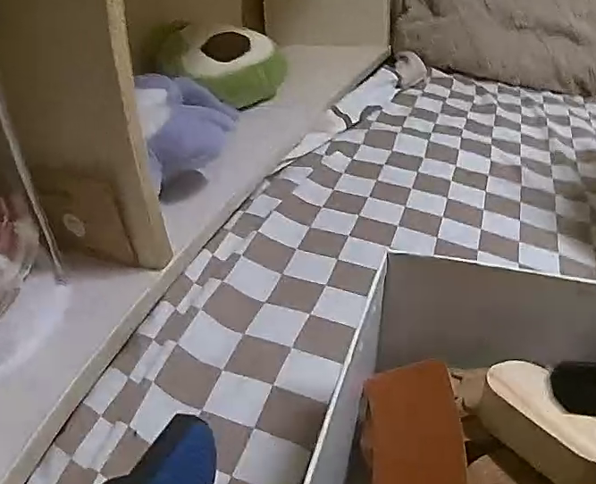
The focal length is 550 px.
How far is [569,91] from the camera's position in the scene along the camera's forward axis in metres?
0.834

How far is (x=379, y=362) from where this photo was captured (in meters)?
0.338

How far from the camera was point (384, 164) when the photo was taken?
25.00 inches

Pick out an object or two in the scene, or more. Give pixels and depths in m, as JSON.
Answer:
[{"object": "fluffy blanket", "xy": [522, 12], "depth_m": 0.840}]

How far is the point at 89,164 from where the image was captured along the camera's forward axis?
403 mm

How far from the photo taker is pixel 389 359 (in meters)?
0.336

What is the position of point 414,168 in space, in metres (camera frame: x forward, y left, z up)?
(0.627, -0.134, 0.086)

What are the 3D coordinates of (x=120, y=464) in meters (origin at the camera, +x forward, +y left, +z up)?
(0.317, 0.119, -0.136)

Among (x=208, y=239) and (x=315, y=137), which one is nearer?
(x=208, y=239)

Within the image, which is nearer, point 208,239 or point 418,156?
point 208,239

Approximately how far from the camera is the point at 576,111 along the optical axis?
788 mm

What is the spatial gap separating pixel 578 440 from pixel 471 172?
0.452 meters

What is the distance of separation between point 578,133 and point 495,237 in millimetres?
325

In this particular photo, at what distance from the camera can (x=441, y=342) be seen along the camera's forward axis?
1.049 feet

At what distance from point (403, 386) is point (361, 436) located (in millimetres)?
36

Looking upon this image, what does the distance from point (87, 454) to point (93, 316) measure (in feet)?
0.373

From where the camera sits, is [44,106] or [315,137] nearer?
[44,106]

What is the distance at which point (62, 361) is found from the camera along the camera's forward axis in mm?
369
